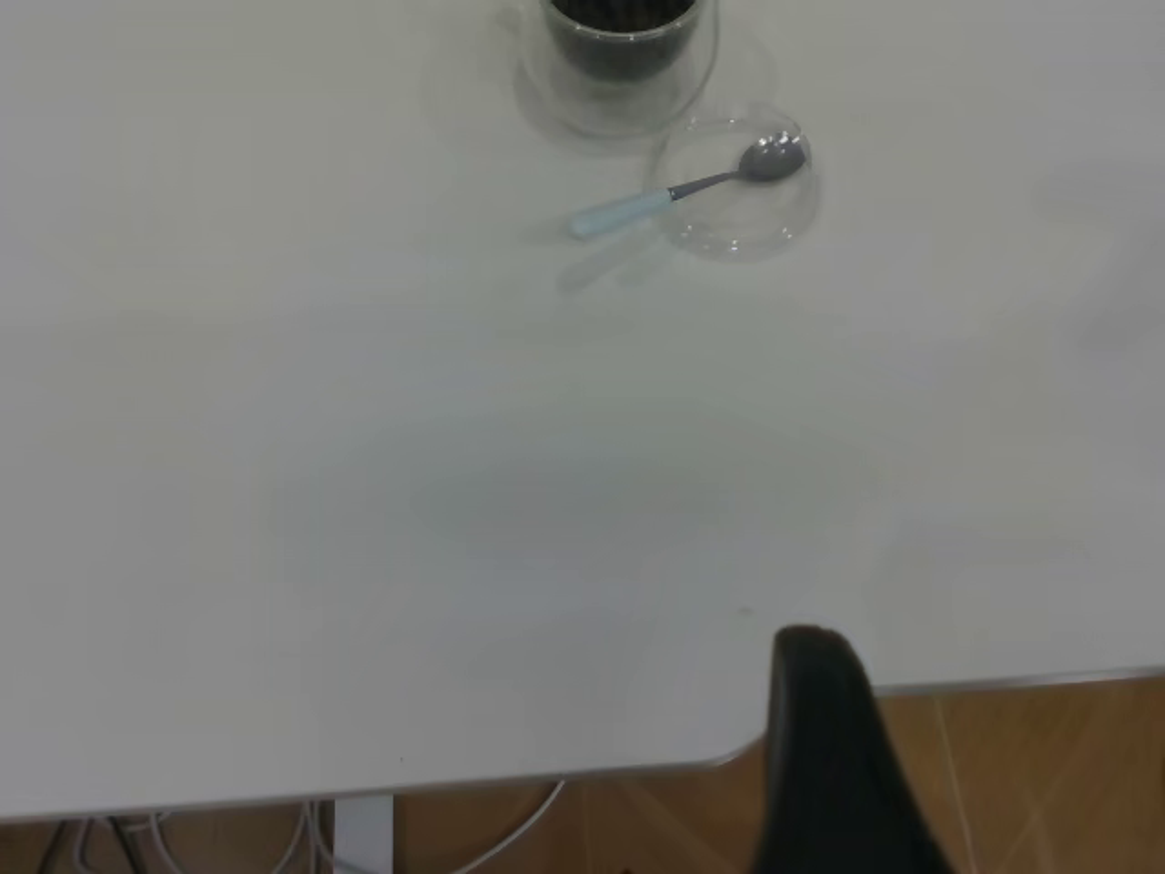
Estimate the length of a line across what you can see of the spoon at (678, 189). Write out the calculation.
True span ≈ 12.9 cm
Opposite edges: (569, 227), (803, 148)
Apparent span = sqrt((803 - 569)^2 + (227 - 148)^2) = 247 px
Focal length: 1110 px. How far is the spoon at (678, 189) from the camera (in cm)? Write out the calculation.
Distance from the camera = focal length * true span / apparent span = 1110 * 12.9 / 247 = 58.0 cm
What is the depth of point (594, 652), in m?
0.478
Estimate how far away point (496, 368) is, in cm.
53.4
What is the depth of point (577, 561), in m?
0.494
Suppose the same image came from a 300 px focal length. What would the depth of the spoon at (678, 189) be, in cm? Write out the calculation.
Distance from the camera = focal length * true span / apparent span = 300 * 12.9 / 247 = 15.7 cm
